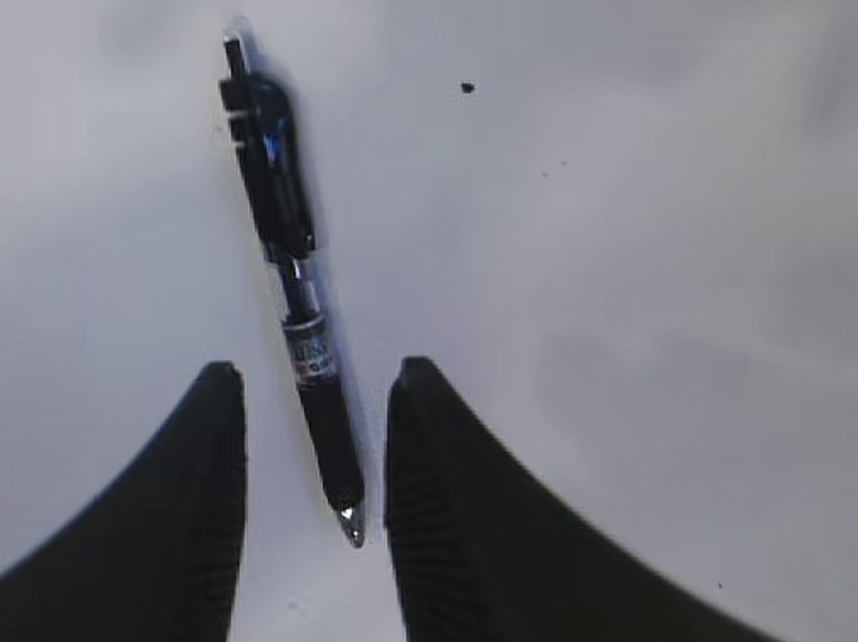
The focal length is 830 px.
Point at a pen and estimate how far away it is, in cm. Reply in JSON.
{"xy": [255, 102], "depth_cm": 20.3}
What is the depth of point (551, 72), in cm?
20.4
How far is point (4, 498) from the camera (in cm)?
25.1
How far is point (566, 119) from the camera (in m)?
0.207
